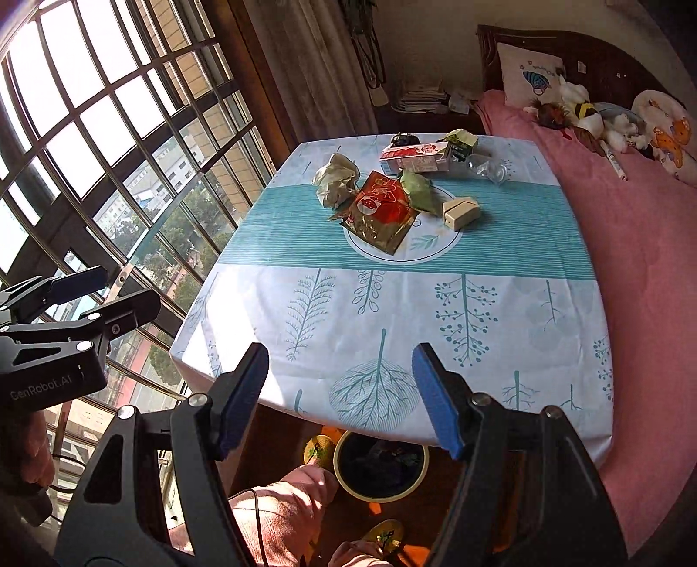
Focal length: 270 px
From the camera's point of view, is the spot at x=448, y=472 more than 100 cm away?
No
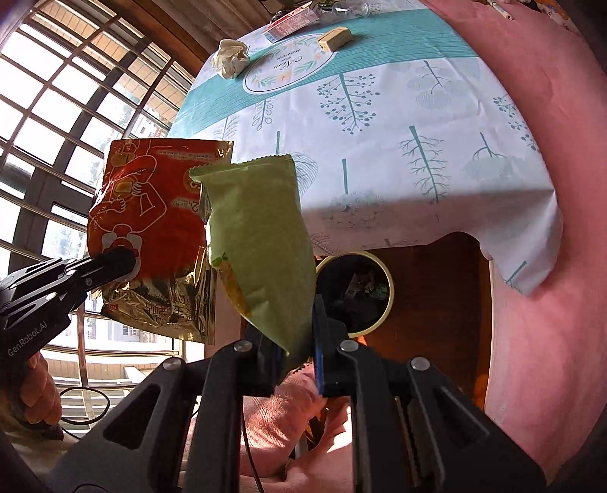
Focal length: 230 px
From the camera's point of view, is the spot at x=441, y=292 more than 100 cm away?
No
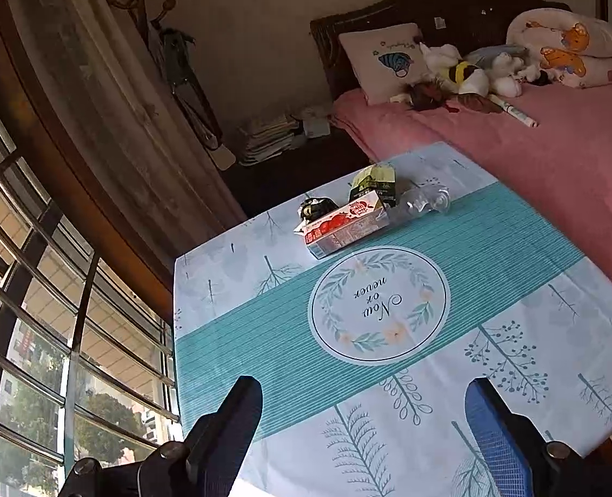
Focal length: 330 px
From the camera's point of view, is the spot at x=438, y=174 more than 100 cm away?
No
